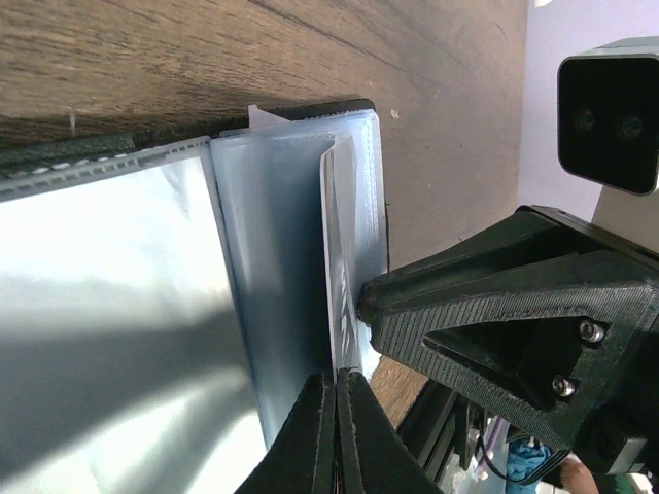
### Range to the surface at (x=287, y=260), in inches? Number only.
3.8

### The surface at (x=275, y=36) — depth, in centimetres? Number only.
10.4

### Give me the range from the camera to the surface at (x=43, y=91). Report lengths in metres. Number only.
0.060

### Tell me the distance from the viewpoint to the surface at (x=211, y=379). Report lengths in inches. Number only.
3.3

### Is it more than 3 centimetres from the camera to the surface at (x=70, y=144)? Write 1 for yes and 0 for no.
1

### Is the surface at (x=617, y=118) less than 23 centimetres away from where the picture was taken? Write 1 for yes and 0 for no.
1

